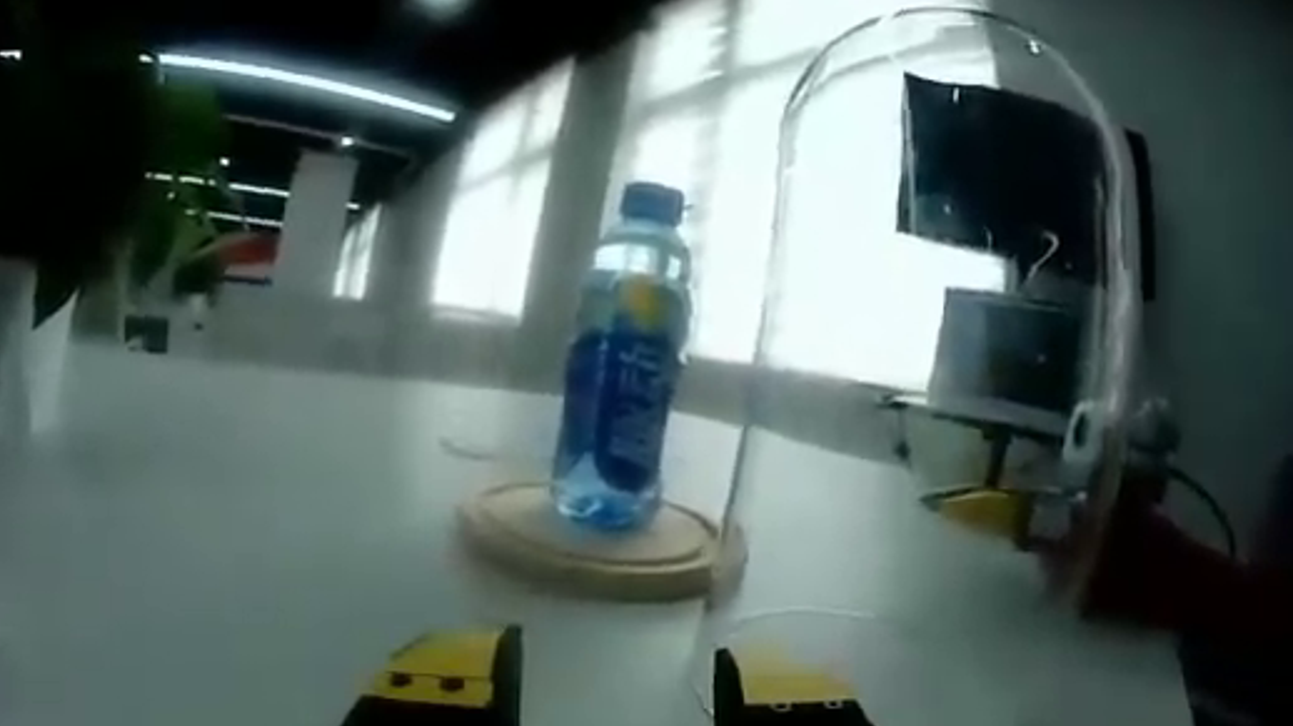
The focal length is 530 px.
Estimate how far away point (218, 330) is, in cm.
87.0
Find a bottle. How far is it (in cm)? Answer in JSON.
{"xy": [627, 355], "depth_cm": 29.6}
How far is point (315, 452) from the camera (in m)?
0.407
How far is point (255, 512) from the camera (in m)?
0.253
